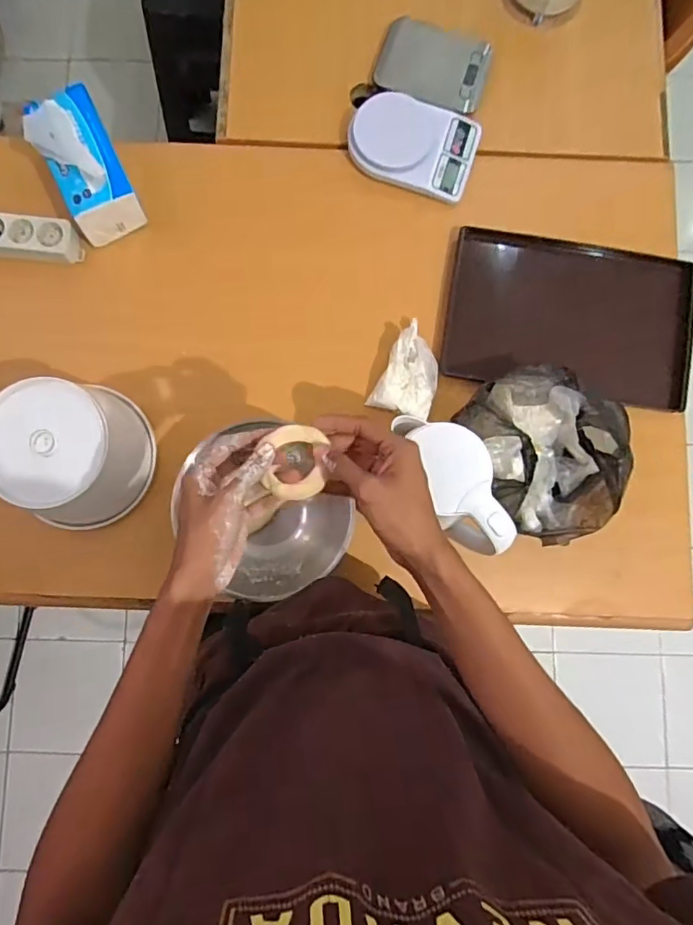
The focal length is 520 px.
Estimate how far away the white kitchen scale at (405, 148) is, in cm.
83.0
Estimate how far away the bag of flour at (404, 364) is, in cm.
78.6
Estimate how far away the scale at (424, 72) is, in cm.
84.9
